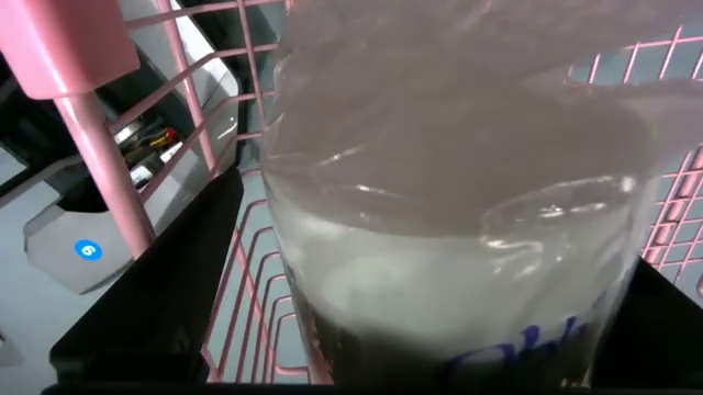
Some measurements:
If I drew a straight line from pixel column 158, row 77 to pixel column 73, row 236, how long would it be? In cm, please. The direct distance between pixel column 158, row 77 and pixel column 73, row 236 works out to 35.9 centimetres.
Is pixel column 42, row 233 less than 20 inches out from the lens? No
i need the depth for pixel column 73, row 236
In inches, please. The depth of pixel column 73, row 236 is 26.2 inches.
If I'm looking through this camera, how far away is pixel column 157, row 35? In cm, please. Pixel column 157, row 35 is at a depth of 52.2 centimetres.
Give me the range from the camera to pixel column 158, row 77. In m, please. Pixel column 158, row 77 lies at roughly 0.537 metres from the camera.
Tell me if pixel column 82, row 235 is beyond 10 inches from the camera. Yes
